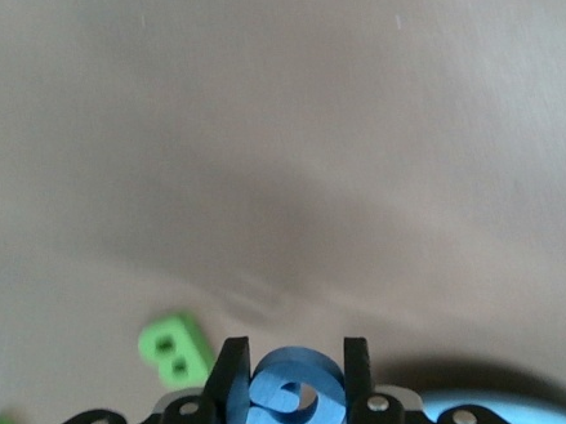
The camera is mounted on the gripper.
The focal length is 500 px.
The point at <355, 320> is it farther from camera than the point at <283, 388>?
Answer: yes
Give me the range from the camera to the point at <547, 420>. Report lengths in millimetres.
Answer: 178
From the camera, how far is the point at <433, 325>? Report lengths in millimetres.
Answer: 203
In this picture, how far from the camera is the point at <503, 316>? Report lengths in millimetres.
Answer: 196
